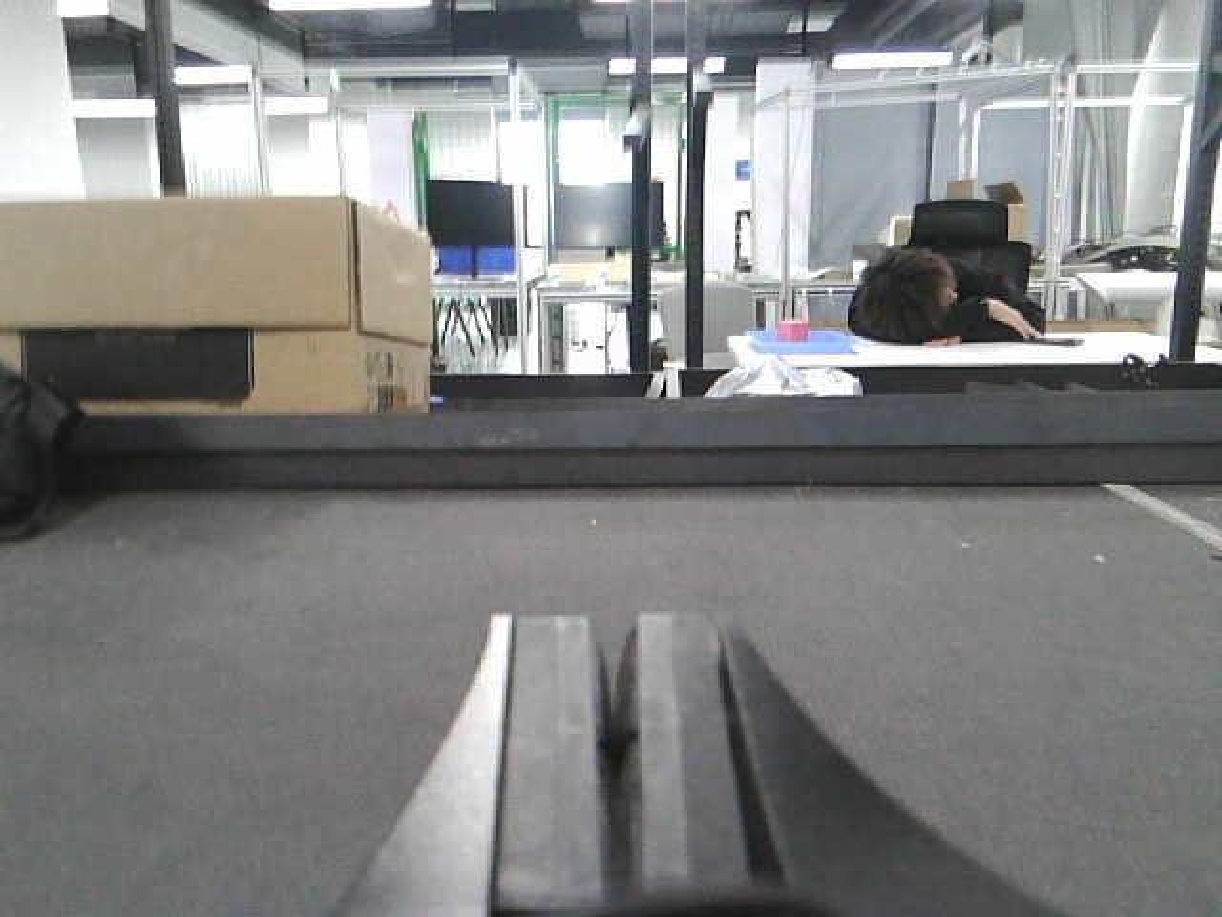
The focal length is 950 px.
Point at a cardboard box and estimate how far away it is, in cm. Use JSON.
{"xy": [319, 281], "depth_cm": 92.2}
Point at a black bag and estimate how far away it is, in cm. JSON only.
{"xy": [41, 419], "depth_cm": 82.5}
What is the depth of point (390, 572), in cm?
71.0
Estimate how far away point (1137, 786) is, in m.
0.422
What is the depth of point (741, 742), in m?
0.090
